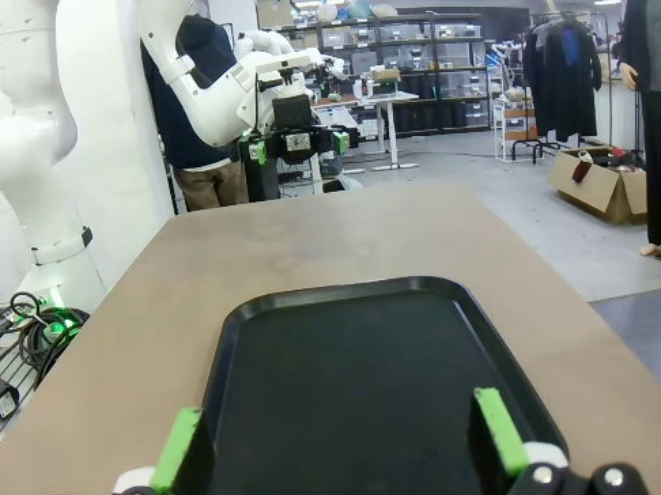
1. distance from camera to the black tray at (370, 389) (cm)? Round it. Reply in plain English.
The camera is separated from the black tray at (370, 389) by 39cm.
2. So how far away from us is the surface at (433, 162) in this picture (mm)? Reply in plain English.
Seen from the camera, the surface at (433, 162) lies at a depth of 4744mm.
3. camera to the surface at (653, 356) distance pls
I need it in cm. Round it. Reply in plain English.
The camera is separated from the surface at (653, 356) by 160cm.
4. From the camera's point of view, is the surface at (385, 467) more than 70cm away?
no
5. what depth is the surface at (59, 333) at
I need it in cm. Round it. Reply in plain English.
Along the camera's viewing axis, the surface at (59, 333) is 73cm out.
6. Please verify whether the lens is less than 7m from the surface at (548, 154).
yes
